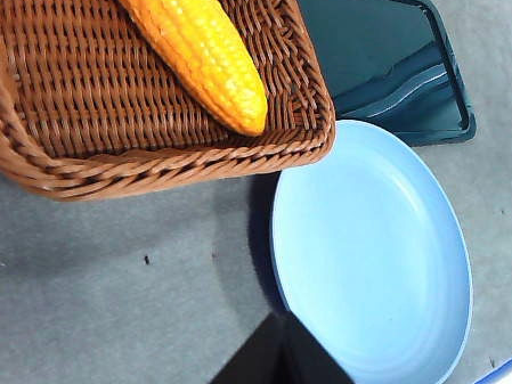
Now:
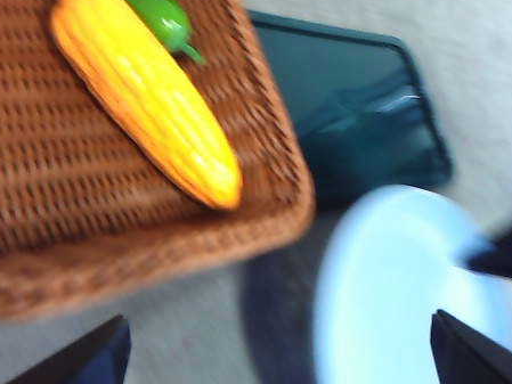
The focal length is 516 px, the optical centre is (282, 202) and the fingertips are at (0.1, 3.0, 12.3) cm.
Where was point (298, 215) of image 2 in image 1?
[320, 139]
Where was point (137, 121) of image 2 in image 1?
[175, 48]
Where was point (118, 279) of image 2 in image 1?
[158, 176]
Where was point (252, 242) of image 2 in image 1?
[279, 159]
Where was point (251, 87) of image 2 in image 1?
[281, 22]
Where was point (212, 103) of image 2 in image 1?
[245, 36]
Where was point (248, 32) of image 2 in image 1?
out of view
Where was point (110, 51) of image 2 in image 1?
out of view
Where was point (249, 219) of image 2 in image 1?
[276, 142]
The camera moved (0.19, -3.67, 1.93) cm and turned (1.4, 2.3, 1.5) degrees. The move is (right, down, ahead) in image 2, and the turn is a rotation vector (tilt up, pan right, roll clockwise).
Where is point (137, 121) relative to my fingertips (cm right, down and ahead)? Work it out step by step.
Same point in image 1: (175, 48)
Lens distortion: small
With the camera's turn undone = (175, 48) rotated by (-1.4, -2.3, -1.5) degrees = (150, 63)
Disparity in y = 63 - 121 = -58 px
Pixels from centre = 63 - 202 = -139 px
Depth = (focal length * move down - pixels from centre * move ahead) / disparity = (516 * (-3.67) - (-139) * 1.93) / (-58) = (-1893.72 - (-268.27)) / (-58) = -1625.45 / (-58) = 28.0 cm
Right of the camera = (x - centre x) * depth / focal length = (137 - 282) * 28.0 / 516 = -7.9 cm
Down from the camera = (y - centre y) * depth / focal length = (121 - 202) * 28.0 / 516 = -4.4 cm
From the fingertips = (right, down, depth) - fingertips = (-7.9, -4.4, 28.0) - (0.1, 3.0, 12.3) = (-8.0, -7.4, 15.7) cm
Is that point where the fingertips would close? no
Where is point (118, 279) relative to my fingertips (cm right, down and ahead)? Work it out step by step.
Same point in image 1: (158, 176)
Lens distortion: small
With the camera's turn undone = (158, 176) rotated by (-1.4, -2.3, -1.5) degrees = (136, 192)
Disparity in y = 192 - 279 = -87 px
Pixels from centre = 192 - 202 = -10 px
Depth = (focal length * move down - pixels from centre * move ahead) / disparity = (516 * (-3.67) - (-10) * 1.93) / (-87) = (-1893.72 - (-19.3)) / (-87) = -1874.42 / (-87) = 21.5 cm
Right of the camera = (x - centre x) * depth / focal length = (118 - 282) * 21.5 / 516 = -6.8 cm
Down from the camera = (y - centre y) * depth / focal length = (279 - 202) * 21.5 / 516 = 3.2 cm
From the fingertips = (right, down, depth) - fingertips = (-6.8, 3.2, 21.5) - (0.1, 3.0, 12.3) = (-6.9, 0.2, 9.2) cm
Is that point where the fingertips would close? no
